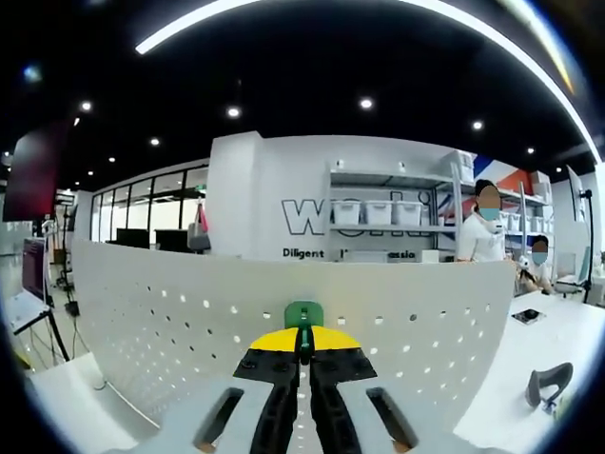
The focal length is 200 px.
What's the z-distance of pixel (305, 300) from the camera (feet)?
0.4 ft
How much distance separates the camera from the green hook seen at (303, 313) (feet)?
0.4 ft
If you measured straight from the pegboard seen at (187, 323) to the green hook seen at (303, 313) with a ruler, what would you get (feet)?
0.4 ft
